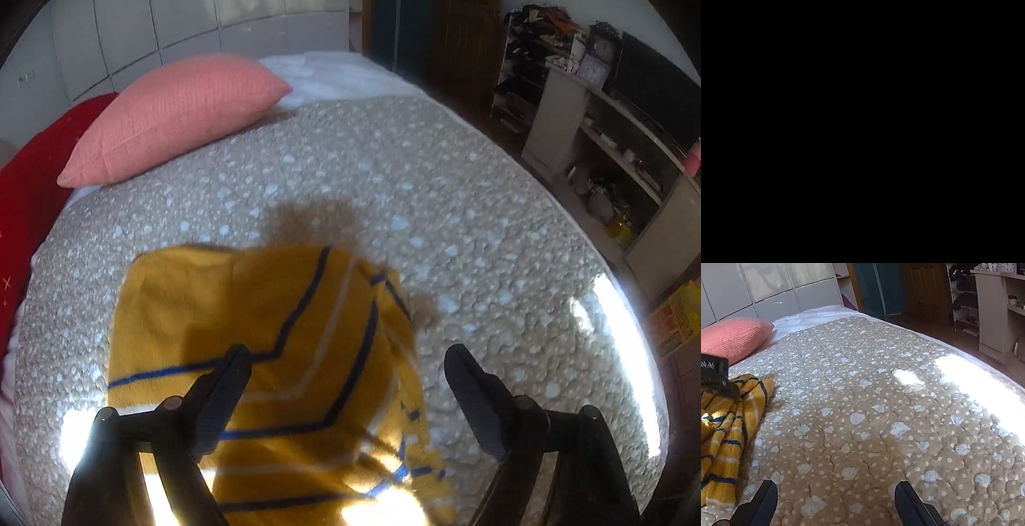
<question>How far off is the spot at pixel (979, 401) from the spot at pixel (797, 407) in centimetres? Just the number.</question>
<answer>20.9</answer>
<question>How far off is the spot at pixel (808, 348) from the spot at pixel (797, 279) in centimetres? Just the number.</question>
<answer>178.8</answer>
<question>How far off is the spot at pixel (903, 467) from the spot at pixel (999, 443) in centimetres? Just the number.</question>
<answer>8.7</answer>
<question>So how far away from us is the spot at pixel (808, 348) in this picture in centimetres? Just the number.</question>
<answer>45.2</answer>
